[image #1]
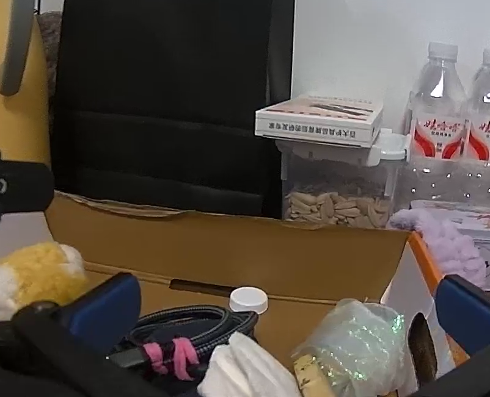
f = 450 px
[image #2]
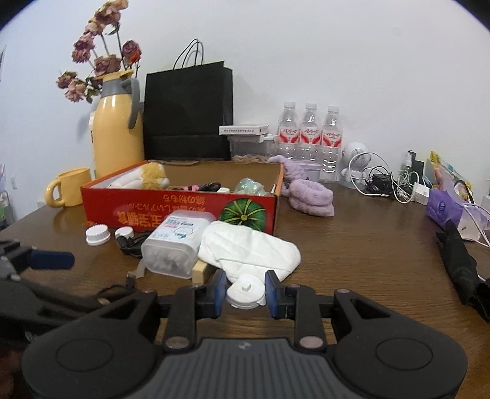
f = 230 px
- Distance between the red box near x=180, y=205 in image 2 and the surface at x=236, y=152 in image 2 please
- 32.4 centimeters.
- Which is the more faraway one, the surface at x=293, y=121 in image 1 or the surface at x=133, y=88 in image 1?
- The surface at x=133, y=88 in image 1.
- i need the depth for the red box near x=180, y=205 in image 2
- 28.8 centimeters.
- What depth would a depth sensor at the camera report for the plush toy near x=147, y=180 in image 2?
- 34.7 centimeters.
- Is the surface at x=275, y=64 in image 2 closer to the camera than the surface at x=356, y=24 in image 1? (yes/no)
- No.
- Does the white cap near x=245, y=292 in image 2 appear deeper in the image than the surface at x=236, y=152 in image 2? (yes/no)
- No.
